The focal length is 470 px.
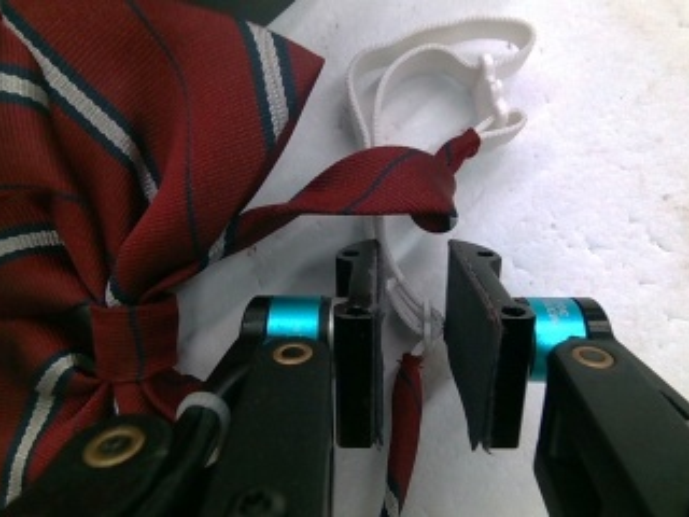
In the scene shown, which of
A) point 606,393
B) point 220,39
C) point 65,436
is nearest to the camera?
point 606,393

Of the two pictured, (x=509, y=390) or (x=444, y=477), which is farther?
(x=444, y=477)

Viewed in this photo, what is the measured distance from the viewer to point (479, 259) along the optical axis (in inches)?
3.41

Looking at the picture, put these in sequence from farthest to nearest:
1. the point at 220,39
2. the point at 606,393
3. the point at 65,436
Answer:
the point at 65,436
the point at 220,39
the point at 606,393

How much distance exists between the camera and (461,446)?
11.1cm

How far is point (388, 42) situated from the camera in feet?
0.383

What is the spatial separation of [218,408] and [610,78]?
125 millimetres

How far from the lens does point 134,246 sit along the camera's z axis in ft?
0.288

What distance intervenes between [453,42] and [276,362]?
94mm

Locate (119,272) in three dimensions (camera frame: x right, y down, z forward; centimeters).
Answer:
(-4.2, 0.3, 8.9)

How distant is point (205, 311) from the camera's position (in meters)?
0.116

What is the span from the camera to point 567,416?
0.209 ft

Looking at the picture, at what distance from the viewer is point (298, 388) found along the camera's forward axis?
0.062m

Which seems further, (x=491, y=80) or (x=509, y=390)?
(x=491, y=80)

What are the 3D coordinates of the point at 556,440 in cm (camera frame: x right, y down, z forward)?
(3.2, 2.7, 6.8)

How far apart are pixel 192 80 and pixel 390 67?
52 mm

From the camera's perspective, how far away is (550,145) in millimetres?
119

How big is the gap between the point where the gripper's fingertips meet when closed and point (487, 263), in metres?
0.031

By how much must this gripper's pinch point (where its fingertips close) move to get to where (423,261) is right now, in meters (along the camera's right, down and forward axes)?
(0.004, -0.007, 0.003)

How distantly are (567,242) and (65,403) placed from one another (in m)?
0.123

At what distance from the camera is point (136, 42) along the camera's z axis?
0.086 m

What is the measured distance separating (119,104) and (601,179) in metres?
0.113

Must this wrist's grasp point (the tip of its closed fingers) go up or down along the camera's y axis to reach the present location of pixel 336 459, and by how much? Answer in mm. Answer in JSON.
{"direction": "down", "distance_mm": 40}

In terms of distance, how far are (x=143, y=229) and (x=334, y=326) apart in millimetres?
42

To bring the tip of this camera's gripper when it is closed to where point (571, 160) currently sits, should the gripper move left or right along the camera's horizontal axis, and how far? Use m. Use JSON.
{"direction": "right", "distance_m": 0.044}

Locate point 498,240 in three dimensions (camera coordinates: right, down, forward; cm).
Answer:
(3.9, -0.5, 11.6)

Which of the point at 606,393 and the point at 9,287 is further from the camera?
the point at 9,287
